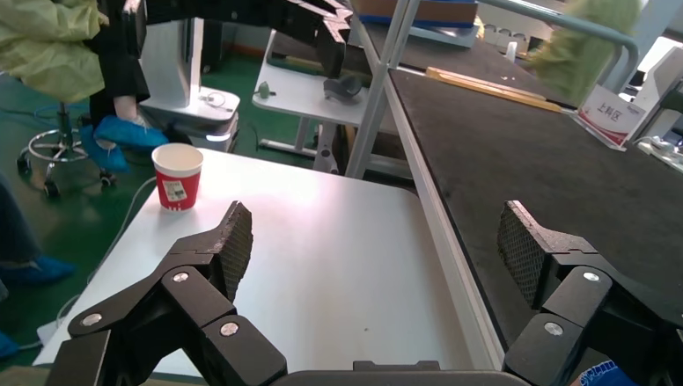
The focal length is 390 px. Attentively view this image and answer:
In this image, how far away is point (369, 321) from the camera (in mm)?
598

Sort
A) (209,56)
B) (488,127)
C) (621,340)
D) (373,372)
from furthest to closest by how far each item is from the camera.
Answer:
(209,56) > (488,127) > (621,340) > (373,372)

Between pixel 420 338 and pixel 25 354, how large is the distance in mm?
1286

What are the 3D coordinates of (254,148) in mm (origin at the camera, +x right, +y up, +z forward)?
(-562, 292, 2500)

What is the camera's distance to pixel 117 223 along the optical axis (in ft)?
5.65

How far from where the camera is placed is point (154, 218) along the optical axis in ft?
2.25

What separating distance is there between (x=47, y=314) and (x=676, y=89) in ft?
13.03

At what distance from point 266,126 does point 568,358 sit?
9.263 ft

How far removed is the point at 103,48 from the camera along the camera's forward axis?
5.032ft

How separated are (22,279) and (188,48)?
130.8 cm

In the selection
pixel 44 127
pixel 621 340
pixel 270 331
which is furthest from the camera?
pixel 44 127

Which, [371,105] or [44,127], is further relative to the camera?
[44,127]

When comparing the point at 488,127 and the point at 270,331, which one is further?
the point at 488,127

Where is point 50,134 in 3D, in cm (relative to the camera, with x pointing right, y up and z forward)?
(-143.5, 28.7, 190.0)

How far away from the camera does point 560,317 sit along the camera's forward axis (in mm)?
83

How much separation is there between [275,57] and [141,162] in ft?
3.26

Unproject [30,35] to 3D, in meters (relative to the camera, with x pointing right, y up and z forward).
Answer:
(-1.134, 0.575, 1.402)

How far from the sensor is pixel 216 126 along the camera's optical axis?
216.3cm

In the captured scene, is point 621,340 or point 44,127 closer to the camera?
point 621,340

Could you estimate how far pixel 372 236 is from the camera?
0.78m

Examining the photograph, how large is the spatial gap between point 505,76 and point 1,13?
1.78 metres

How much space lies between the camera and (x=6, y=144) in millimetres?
1942

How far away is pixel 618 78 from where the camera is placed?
118.0 centimetres
